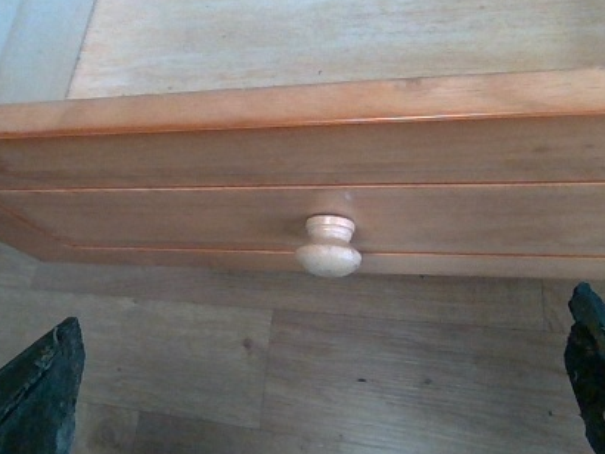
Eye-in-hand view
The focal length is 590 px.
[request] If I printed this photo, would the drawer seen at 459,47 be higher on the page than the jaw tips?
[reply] yes
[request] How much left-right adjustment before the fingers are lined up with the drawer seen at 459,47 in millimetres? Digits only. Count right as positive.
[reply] +86
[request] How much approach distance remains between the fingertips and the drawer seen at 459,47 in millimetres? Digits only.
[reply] 209
